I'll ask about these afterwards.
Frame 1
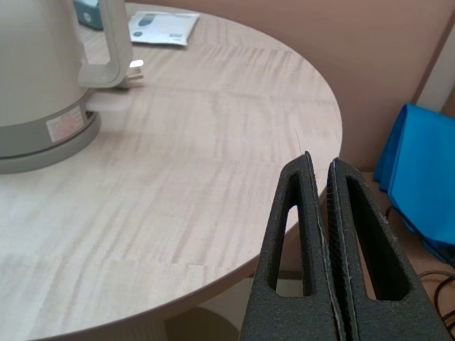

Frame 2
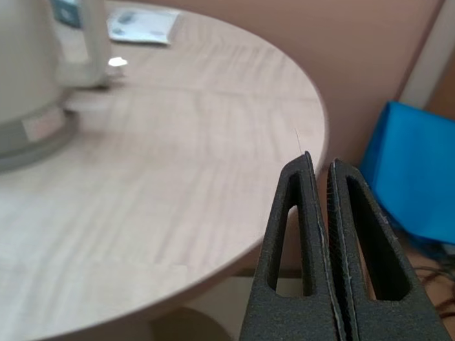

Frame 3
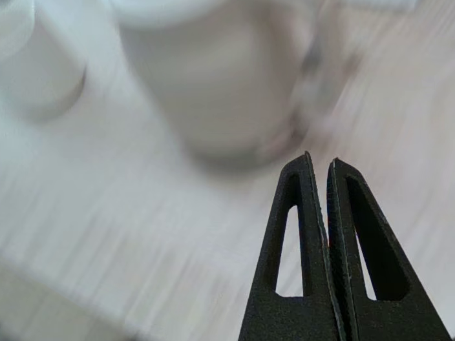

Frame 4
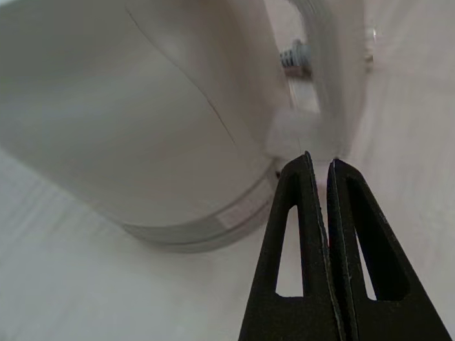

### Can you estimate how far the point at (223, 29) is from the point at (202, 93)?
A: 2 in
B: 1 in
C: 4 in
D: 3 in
B: 1 in

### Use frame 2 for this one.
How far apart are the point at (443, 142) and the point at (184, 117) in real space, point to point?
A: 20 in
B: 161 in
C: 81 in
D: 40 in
A: 20 in

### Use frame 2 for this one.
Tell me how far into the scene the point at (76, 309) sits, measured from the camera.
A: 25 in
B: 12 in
B: 12 in

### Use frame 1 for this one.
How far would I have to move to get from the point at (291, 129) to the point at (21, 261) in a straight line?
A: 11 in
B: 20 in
A: 11 in

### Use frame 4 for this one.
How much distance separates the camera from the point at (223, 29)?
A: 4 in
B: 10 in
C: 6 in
C: 6 in

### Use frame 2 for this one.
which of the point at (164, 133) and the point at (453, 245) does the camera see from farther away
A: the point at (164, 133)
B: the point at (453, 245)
B: the point at (453, 245)

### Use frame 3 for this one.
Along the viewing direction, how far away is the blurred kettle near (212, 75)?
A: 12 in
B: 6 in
A: 12 in

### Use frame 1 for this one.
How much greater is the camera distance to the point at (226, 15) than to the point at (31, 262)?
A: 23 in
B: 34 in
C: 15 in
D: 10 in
C: 15 in

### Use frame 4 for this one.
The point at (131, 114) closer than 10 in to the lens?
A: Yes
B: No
A: Yes

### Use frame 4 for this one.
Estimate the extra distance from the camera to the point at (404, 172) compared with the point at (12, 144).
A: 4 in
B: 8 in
A: 4 in

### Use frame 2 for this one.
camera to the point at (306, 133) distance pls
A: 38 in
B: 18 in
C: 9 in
B: 18 in

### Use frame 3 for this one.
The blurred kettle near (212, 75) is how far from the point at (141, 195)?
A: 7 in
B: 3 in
A: 7 in

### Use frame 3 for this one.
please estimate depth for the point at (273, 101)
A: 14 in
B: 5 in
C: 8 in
A: 14 in

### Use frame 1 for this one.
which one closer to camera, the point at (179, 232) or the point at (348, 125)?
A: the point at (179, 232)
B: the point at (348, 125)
A: the point at (179, 232)

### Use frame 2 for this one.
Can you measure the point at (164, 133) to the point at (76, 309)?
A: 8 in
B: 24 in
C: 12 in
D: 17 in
A: 8 in

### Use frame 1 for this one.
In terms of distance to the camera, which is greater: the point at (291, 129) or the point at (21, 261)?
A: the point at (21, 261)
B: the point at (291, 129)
B: the point at (291, 129)

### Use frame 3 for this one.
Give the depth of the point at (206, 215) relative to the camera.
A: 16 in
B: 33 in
A: 16 in

